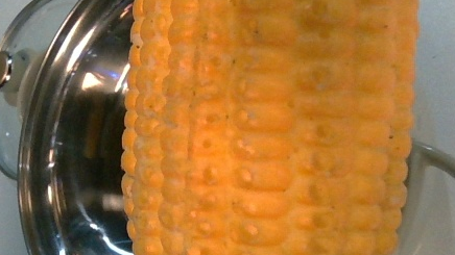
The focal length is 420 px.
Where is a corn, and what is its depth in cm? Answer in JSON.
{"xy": [269, 97], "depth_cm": 6.0}
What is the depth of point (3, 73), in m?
0.433
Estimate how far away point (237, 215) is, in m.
0.061
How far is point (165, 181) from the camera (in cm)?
6.7
